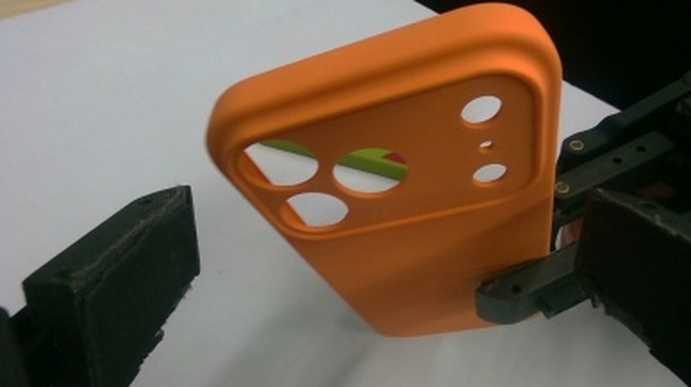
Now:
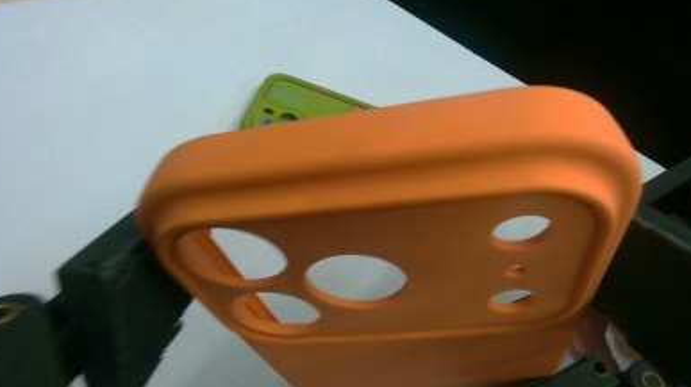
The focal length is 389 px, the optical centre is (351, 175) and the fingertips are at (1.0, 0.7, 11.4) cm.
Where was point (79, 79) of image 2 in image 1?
[93, 86]
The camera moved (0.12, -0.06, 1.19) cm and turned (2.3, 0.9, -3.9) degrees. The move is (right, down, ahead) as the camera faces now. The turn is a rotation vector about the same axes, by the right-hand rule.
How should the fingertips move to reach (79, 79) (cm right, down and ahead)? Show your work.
In image 1: (93, 86)
Lens distortion: small
Without the rotation = (93, 86) rotated by (-2.3, -0.9, 3.9) degrees = (93, 84)
Shift in x = 93 - 79 = 14 px
Pixels from centre = 93 - 351 = -258 px
Depth = (focal length * move right - pixels from centre * move ahead) / shift = (389 * 0.12 - (-258) * 1.19) / 14 = (46.68 - (-307.02)) / 14 = 353.7 / 14 = 25.3 cm
Right of the camera: about -17.9 cm
Down from the camera: about -6.3 cm
Offset = (right, down, depth) - fingertips = (-17.9, -6.3, 25.3) - (1.0, 0.7, 11.4) = (-18.9, -7.0, 13.9) cm
Between the fingers? no
